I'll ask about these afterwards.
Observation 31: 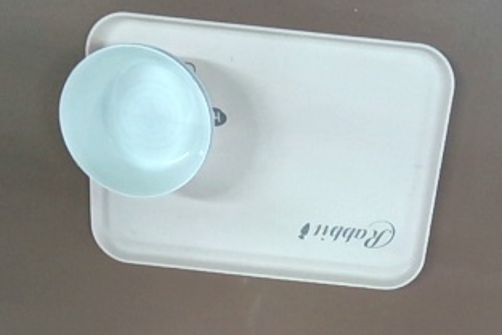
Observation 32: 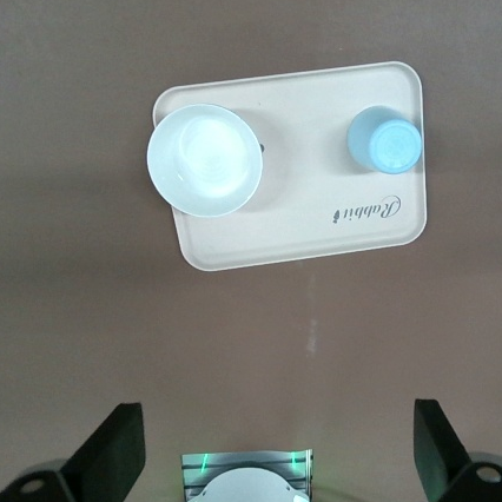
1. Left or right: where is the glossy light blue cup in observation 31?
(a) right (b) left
b
